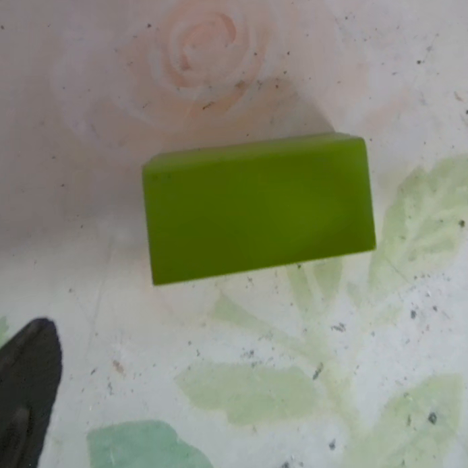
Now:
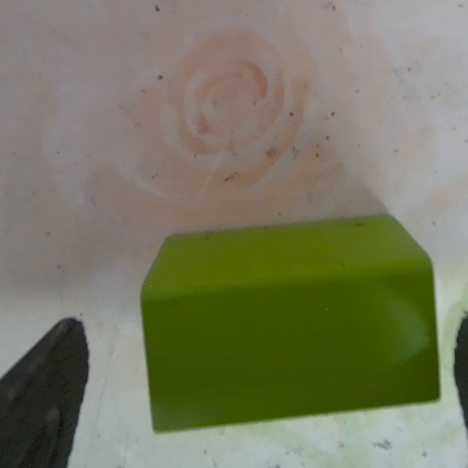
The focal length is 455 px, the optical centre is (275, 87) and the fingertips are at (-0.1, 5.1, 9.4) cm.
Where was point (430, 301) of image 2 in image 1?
[365, 172]
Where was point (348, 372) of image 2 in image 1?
[306, 229]
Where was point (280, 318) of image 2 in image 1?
[252, 187]
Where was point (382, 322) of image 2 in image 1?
[329, 188]
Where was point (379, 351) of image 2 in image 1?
[329, 211]
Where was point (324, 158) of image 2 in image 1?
[283, 89]
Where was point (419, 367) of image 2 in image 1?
[360, 224]
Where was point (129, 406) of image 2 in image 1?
[123, 305]
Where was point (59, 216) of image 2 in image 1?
[64, 142]
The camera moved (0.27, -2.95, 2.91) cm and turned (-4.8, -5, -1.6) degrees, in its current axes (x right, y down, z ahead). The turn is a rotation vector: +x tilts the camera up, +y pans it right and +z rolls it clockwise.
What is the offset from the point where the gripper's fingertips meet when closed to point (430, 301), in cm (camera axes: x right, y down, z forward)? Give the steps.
Same point in image 1: (365, 172)
Lens distortion: small
With the camera's turn undone = (365, 172) rotated by (4.8, 5, 1.6) degrees = (404, 137)
Parallax in y = 137 - 301 = -164 px
Pixels from centre = 137 - 87 = 50 px
Depth = (focal length × move down - pixels from centre × move ahead) / parallax = (455 × (-2.95) - 50 × 2.91) / (-164) = (-1342.25 - 145.5) / (-164) = -1487.75 / (-164) = 9.1 cm
Right of the camera ≈ 3.1 cm
Down from the camera ≈ 4.0 cm
Offset = (right, down, depth) - fingertips = (3.1, 4.0, 9.1) - (-0.1, 5.1, 9.4) = (3.2, -1.1, -0.3) cm
Would closing now pinch that exact spot? maybe
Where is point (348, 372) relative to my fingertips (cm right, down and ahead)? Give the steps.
Same point in image 1: (306, 229)
Lens distortion: small
With the camera's turn undone = (306, 229) rotated by (4.8, 5, 1.6) degrees = (342, 191)
Parallax in y = 191 - 372 = -181 px
Pixels from centre = 191 - 87 = 104 px
Depth = (focal length × move down - pixels from centre × move ahead) / parallax = (455 × (-2.95) - 104 × 2.91) / (-181) = (-1342.25 - 302.64) / (-181) = -1644.89 / (-181) = 9.1 cm
Right of the camera ≈ 1.5 cm
Down from the camera ≈ 5.3 cm
Offset = (right, down, depth) - fingertips = (1.5, 5.3, 9.1) - (-0.1, 5.1, 9.4) = (1.6, 0.2, -0.3) cm
Would closing now pinch that exact spot? yes
